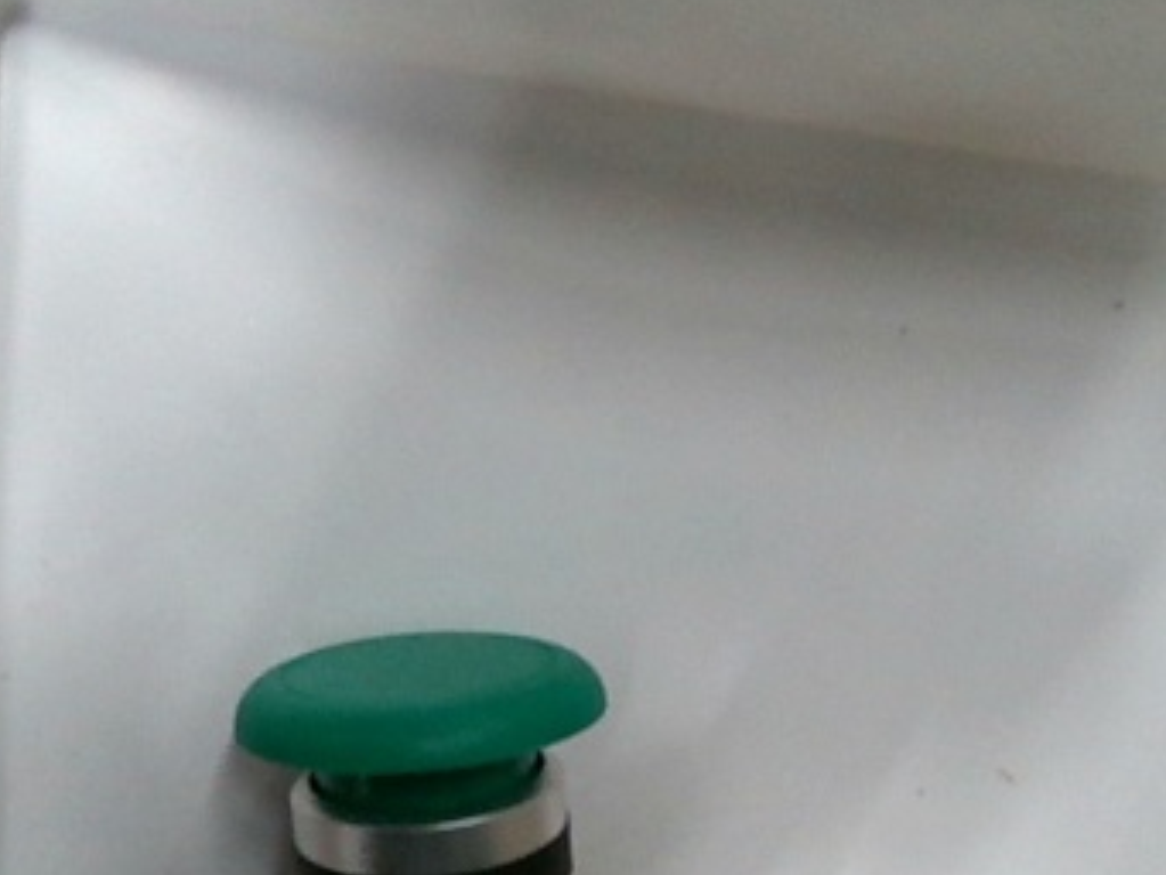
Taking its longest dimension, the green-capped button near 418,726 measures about 36 millimeters.
